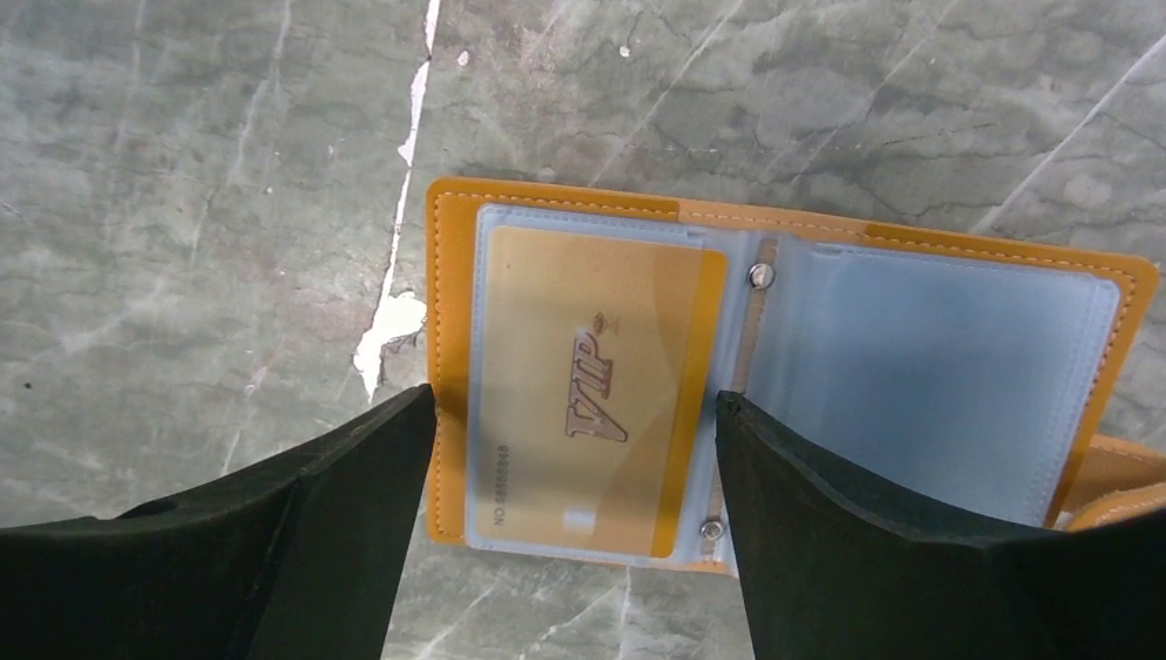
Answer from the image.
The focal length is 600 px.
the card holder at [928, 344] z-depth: 13.9 centimeters
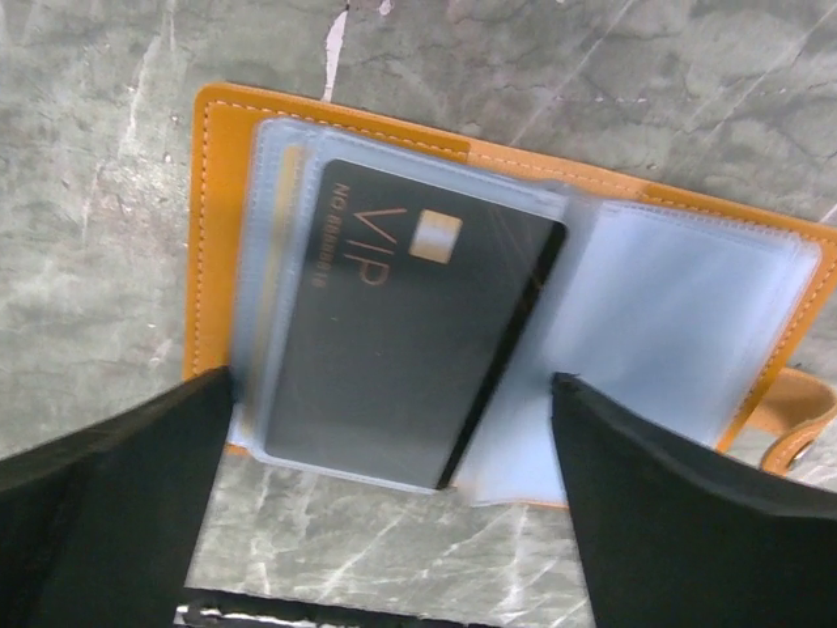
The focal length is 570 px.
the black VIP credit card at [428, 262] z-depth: 13.1 centimeters
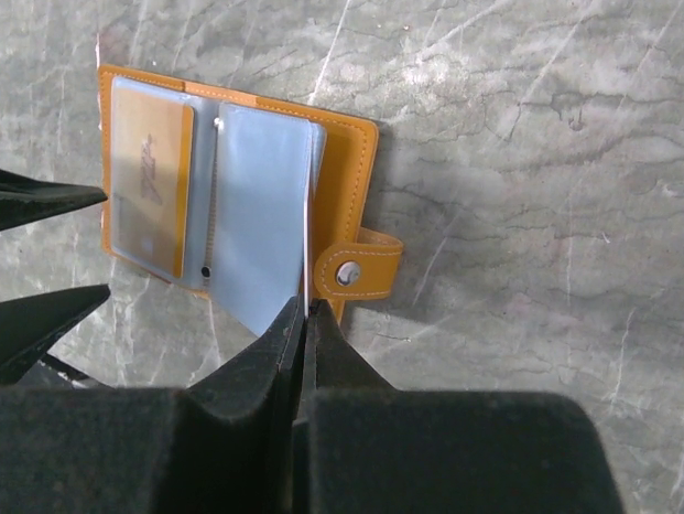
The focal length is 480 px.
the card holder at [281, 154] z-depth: 18.8 centimeters
